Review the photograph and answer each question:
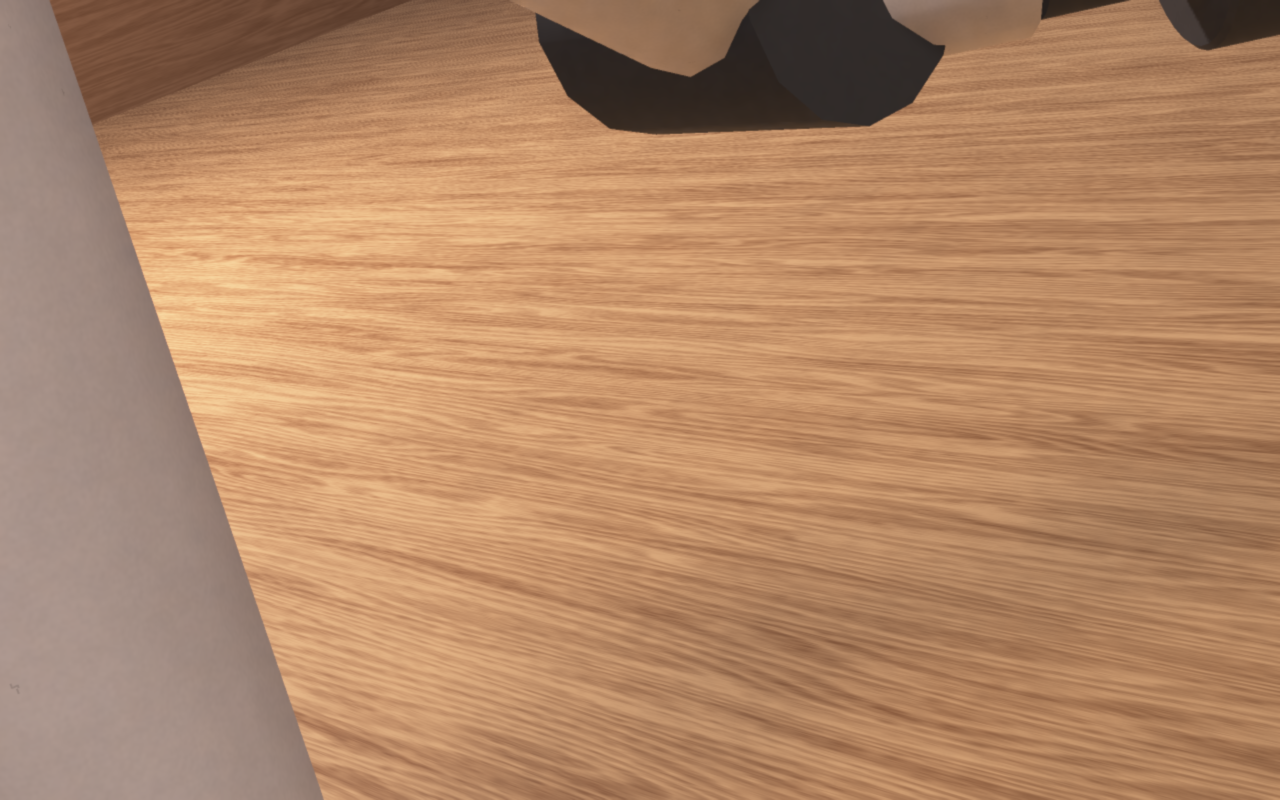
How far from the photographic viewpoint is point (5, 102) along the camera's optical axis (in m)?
0.183

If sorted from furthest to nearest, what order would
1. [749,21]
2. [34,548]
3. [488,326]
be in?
[488,326], [749,21], [34,548]

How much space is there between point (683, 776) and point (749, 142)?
984 mm

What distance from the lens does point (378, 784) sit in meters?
0.711

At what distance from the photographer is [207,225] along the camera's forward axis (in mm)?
1926

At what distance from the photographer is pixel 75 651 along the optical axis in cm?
19.0

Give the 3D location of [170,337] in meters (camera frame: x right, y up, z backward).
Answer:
(-0.394, 0.052, -1.503)

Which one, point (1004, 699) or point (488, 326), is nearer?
point (1004, 699)

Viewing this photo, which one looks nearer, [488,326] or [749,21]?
[749,21]

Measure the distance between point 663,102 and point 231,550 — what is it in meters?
0.261

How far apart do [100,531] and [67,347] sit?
0.78 inches

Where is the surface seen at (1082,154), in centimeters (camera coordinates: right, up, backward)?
(30.7, 17.0, -124.4)

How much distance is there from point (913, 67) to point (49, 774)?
0.308 m

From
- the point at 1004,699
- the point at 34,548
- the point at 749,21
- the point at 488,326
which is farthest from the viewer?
the point at 488,326

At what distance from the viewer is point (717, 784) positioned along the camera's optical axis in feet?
2.108

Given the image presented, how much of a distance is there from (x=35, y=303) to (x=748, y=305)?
0.968 meters

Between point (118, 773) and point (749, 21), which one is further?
point (749, 21)

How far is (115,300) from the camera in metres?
0.196

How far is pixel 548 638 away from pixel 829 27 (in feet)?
1.384

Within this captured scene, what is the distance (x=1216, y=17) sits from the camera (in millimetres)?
445

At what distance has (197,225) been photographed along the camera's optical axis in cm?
194.2

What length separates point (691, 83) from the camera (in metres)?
0.435

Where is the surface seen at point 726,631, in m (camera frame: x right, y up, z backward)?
(0.036, -0.097, -0.747)
